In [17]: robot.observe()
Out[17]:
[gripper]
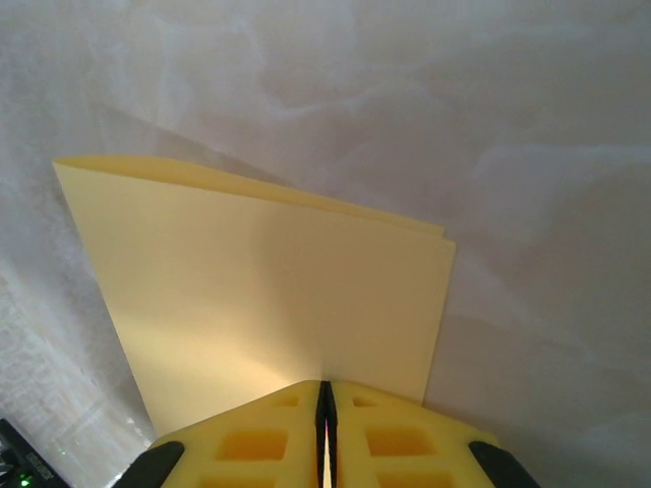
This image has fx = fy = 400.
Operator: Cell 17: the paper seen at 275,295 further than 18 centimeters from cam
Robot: Nope.
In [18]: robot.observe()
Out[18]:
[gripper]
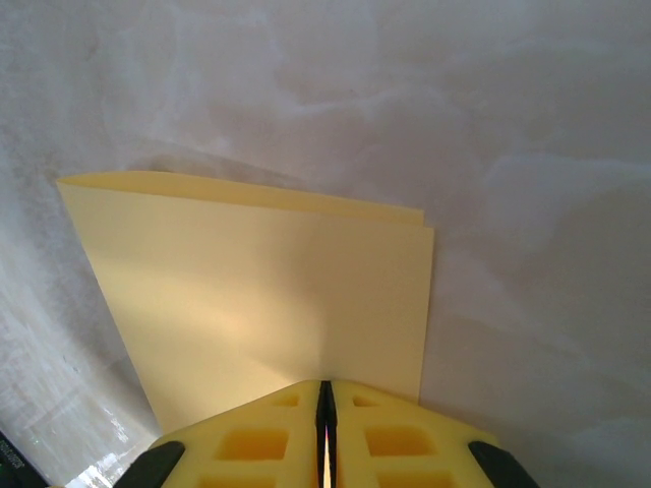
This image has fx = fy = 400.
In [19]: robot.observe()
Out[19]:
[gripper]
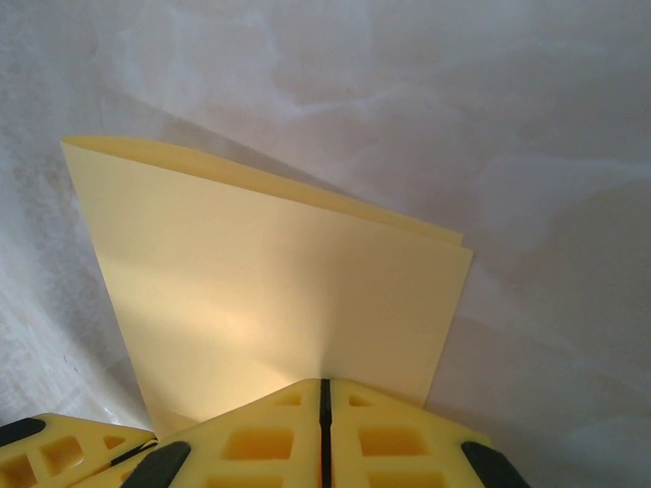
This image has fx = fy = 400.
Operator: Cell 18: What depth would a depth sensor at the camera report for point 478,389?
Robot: 7.1 centimeters.
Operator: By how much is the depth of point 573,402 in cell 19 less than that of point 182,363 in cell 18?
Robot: 5.8 centimeters.
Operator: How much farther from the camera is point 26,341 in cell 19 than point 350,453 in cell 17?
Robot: 16.3 centimeters.
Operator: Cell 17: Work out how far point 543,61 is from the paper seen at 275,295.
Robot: 6.3 centimeters.
